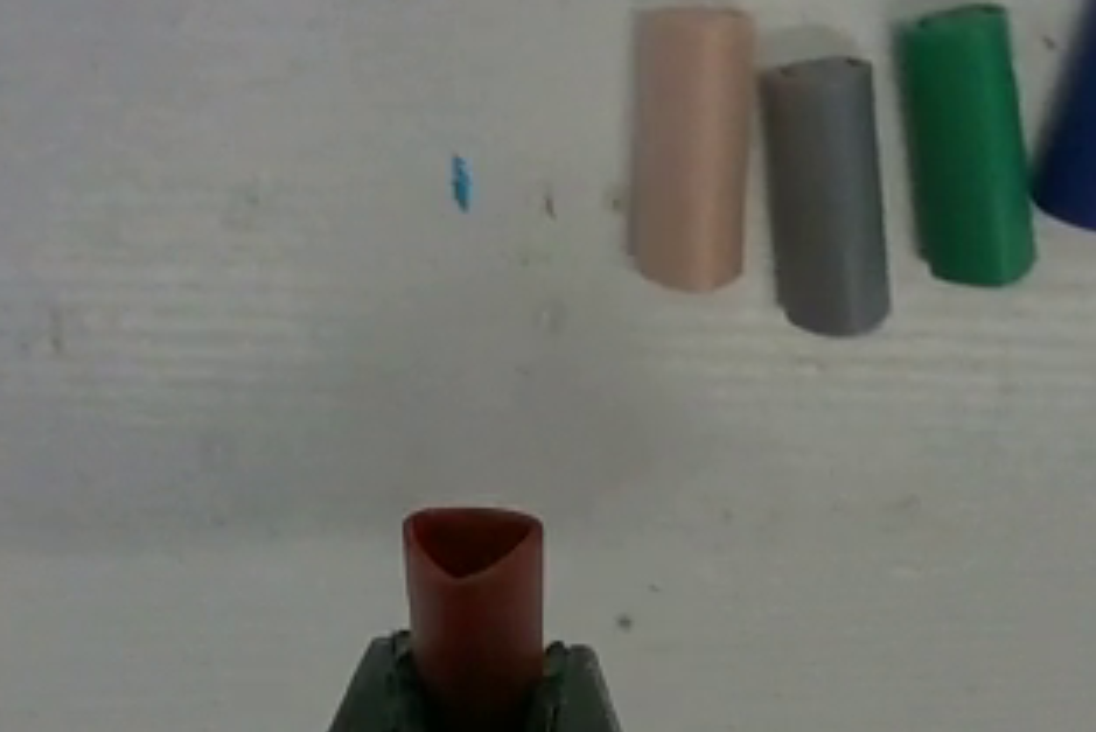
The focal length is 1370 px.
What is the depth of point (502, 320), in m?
0.167
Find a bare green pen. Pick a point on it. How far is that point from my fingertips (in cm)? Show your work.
Where the fingertips would meet: pixel (517, 674), depth ~ 14.8 cm
Bare green pen: pixel (957, 96), depth ~ 15.1 cm
Ahead = object depth - fingertip depth = 15.1 - 14.8 = 0.3 cm
Right of the fingertips ~ 4.8 cm
Down from the fingertips ~ -6.3 cm
Total distance = sqrt(ahead**2 + right**2 + down**2) = sqrt(0.3**2 + 4.8**2 + (-6.3)**2) = 7.9 cm
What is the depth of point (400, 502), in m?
0.177
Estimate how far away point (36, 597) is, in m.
0.180
